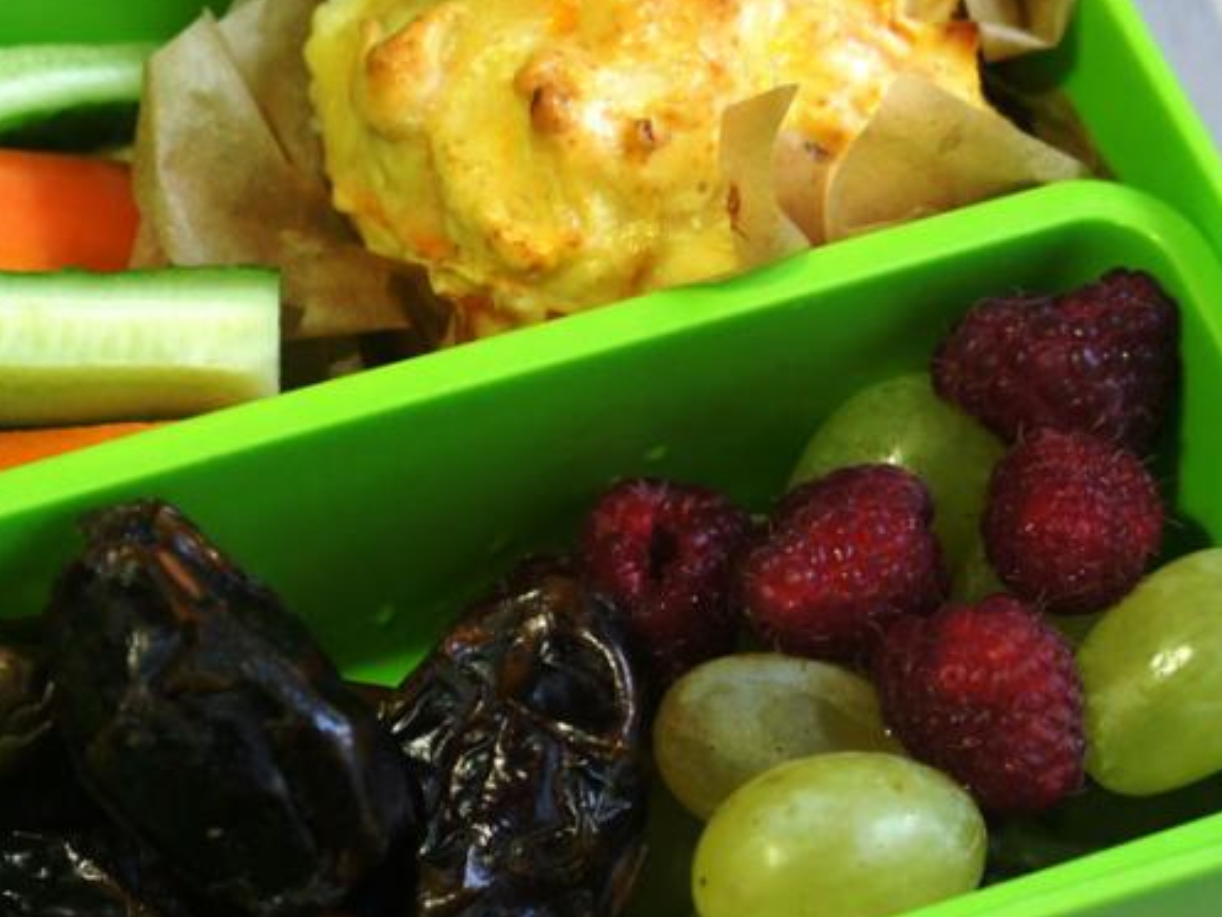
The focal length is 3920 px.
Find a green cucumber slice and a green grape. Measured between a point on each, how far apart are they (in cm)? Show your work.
Green cucumber slice: at (13, 340), depth ~ 38.1 cm
Green grape: at (832, 849), depth ~ 33.3 cm
Gap across the image ~ 8.7 cm
Depth gap = 38.1 - 33.3 = 4.8 cm
Total distance = sqrt(gap across the image**2 + depth gap**2) = sqrt(8.7**2 + 4.8**2) = 9.9 cm
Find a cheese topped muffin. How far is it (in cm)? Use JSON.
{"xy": [613, 57], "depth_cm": 38.3}
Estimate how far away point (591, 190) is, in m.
0.38
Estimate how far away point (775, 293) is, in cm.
37.0
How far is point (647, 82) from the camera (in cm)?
38.2
